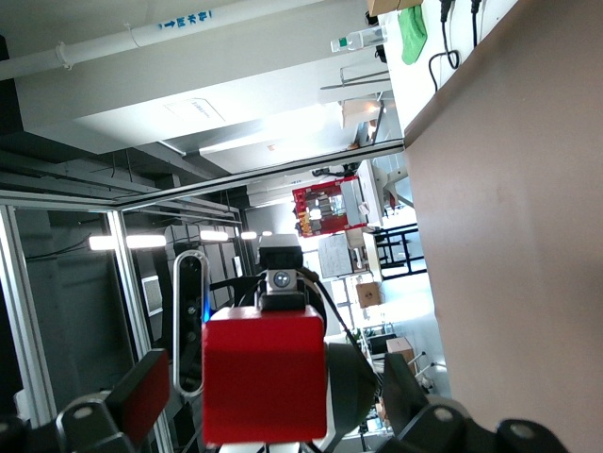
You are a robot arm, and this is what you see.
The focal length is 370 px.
Depth reading at pixel (453, 21), in mm? Number only. 774
In this picture, how far from the camera is pixel (205, 421), in mm? Number only. 170
What's the extra depth of pixel (381, 30) beyond pixel (474, 284), in mm? Number only. 366
